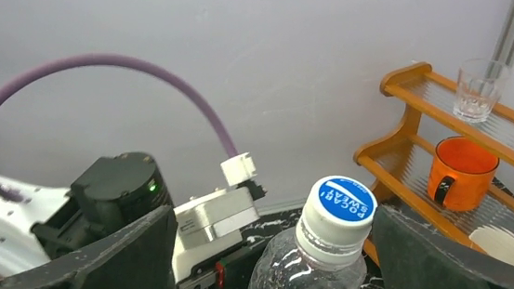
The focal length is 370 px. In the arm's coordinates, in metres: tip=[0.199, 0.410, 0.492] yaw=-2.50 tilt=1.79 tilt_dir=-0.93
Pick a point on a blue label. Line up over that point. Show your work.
Blue label: pixel (349, 200)
Spot straight below the gripper: (275, 277)
Offset right in the image ~ 0.033 m
Offset up in the image ~ 0.005 m
Image right, in the arm's axes = (cos(yaw), sin(yaw)) = (cos(-2.50), sin(-2.50)) = (-0.801, -0.598)
Image up, in the arm's axes = (-sin(yaw), cos(yaw)) = (0.598, -0.801)
Move = offset right * image right + offset up * image up = 0.033 * (-0.801, -0.598) + 0.005 * (0.598, -0.801) = (-0.023, -0.024) m
Goal = tip + move = (0.199, 0.410) + (-0.023, -0.024) = (0.176, 0.386) m
Length of the move = sqrt((-0.023)**2 + (-0.024)**2) = 0.033 m
Lined up before moving (within 0.02 m)? 0.033 >= 0.02, so no
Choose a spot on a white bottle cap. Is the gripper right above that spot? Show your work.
White bottle cap: pixel (334, 225)
Spot straight below the gripper: (275, 277)
Offset right in the image ~ 0.025 m
Offset up in the image ~ -0.006 m, after correcting for the viewing angle (in raw pixels, the point is above the landing spot)
Image right, in the arm's axes = (cos(yaw), sin(yaw)) = (cos(-2.50), sin(-2.50)) = (-0.801, -0.598)
Image up, in the arm's axes = (-sin(yaw), cos(yaw)) = (0.598, -0.801)
Move = offset right * image right + offset up * image up = 0.025 * (-0.801, -0.598) + (-0.006) * (0.598, -0.801) = (-0.024, -0.010) m
Goal = tip + move = (0.199, 0.410) + (-0.024, -0.010) = (0.175, 0.400) m
Length of the move = sqrt((-0.024)**2 + (-0.010)**2) = 0.026 m
Lined up (within 0.02 m)? 0.026 >= 0.02, so no
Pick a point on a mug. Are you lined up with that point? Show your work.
Mug: pixel (462, 171)
Spot straight below the gripper: (275, 277)
Offset right in the image ~ 0.255 m
Offset up in the image ~ 0.296 m
Image right, in the arm's axes = (cos(yaw), sin(yaw)) = (cos(-2.50), sin(-2.50)) = (-0.801, -0.598)
Image up, in the arm's axes = (-sin(yaw), cos(yaw)) = (0.598, -0.801)
Move = offset right * image right + offset up * image up = 0.255 * (-0.801, -0.598) + 0.296 * (0.598, -0.801) = (-0.027, -0.390) m
Goal = tip + move = (0.199, 0.410) + (-0.027, -0.390) = (0.172, 0.020) m
Length of the move = sqrt((-0.027)**2 + (-0.390)**2) = 0.391 m
Lined up (within 0.02 m)? 0.391 >= 0.02, so no
